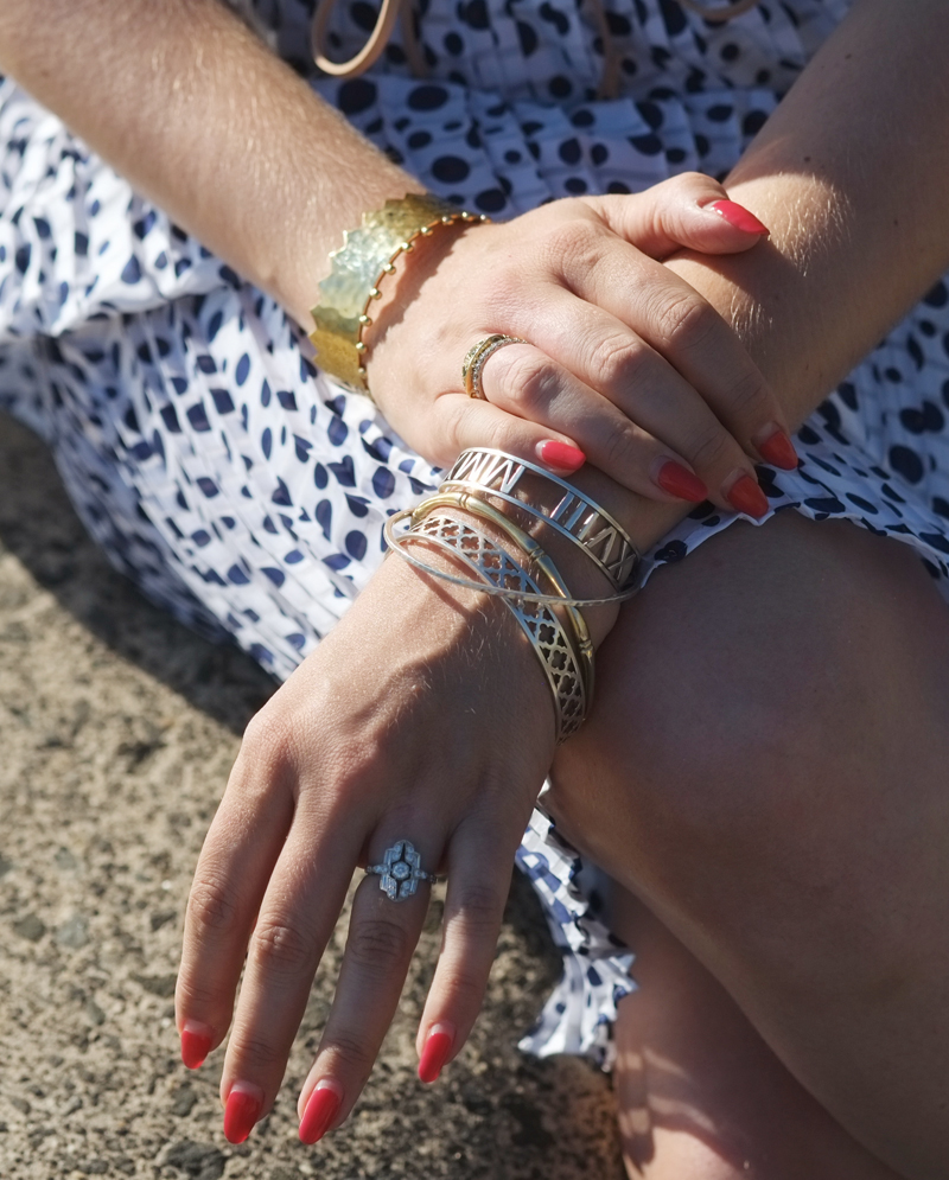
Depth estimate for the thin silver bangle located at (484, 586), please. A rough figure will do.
0.49 m
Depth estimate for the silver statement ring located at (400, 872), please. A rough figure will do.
0.47 m
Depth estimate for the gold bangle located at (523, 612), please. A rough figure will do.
0.50 m
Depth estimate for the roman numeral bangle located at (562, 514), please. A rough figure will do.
0.51 m
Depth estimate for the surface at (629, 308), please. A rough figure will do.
0.52 m
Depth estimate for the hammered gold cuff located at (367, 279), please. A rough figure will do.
0.57 m
